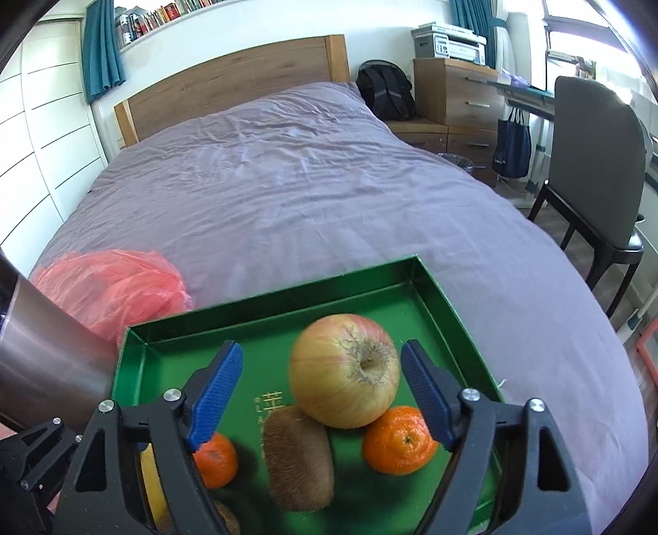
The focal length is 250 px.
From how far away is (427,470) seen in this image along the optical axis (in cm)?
11.8

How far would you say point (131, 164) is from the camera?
0.938 m

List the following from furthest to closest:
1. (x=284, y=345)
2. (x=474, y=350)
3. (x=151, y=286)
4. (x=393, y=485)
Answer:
1. (x=151, y=286)
2. (x=284, y=345)
3. (x=474, y=350)
4. (x=393, y=485)

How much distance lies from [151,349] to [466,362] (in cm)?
29.3

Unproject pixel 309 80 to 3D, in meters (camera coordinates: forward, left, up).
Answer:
(1.162, 0.068, 1.145)

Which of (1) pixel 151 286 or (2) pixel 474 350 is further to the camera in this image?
(1) pixel 151 286

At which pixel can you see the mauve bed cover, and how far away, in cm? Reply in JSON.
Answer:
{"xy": [288, 185], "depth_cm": 42.9}

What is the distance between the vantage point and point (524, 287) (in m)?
0.202

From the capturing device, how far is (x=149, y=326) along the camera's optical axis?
0.678ft

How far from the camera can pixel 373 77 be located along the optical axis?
1109 mm

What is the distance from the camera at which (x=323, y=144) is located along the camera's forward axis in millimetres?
582

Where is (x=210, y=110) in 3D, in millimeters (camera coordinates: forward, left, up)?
(1195, 671, 1003)

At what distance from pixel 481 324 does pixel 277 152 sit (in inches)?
23.65

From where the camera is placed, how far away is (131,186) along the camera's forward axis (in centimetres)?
71.3

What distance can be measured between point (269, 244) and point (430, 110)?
1.482m

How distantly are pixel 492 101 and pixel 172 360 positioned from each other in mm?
1795

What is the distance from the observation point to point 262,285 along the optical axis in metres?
0.253

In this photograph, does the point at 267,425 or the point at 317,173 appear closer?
the point at 267,425
